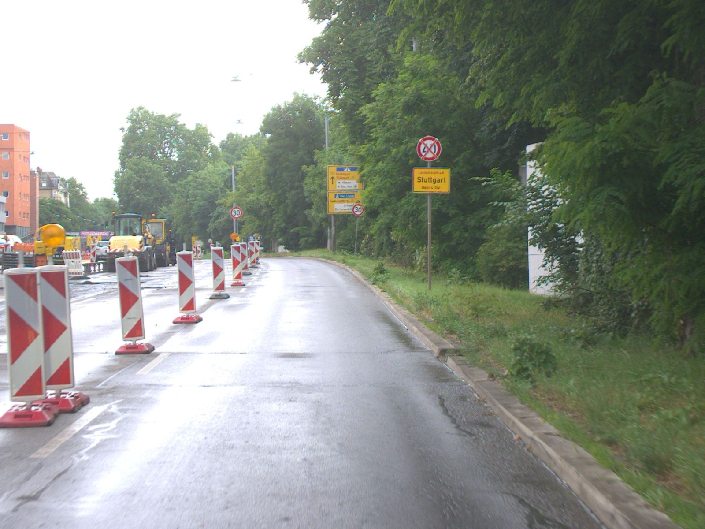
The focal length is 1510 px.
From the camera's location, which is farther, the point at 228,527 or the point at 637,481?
the point at 637,481

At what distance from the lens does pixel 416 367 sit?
17546mm

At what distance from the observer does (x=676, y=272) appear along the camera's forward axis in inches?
640

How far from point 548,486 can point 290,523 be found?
6.62 feet

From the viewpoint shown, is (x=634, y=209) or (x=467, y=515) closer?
(x=467, y=515)

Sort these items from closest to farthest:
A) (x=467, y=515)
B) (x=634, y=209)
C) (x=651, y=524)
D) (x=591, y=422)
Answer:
(x=651, y=524) → (x=467, y=515) → (x=591, y=422) → (x=634, y=209)

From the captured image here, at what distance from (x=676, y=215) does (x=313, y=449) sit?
6.87 m

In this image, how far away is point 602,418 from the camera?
11064 mm

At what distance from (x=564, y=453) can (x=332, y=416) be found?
308cm

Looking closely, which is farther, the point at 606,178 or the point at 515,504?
the point at 606,178

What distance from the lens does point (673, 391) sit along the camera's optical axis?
11.9m

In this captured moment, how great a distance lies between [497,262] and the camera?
43685mm

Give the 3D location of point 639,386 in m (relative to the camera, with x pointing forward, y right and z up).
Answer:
(13.07, 2.47, -1.04)

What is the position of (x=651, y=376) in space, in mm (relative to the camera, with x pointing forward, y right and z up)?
(13622, 2694, -998)

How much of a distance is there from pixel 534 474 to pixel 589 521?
5.17 feet

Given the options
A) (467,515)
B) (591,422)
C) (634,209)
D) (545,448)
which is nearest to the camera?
(467,515)

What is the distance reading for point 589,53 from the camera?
705 inches

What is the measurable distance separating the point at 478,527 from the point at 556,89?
10670 mm

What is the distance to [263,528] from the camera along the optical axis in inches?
314

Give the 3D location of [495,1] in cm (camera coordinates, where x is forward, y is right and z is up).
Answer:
(1976, 187, 341)

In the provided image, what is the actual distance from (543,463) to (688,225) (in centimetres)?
603

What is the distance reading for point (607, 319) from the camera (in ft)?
73.6

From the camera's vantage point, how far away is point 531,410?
41.3ft
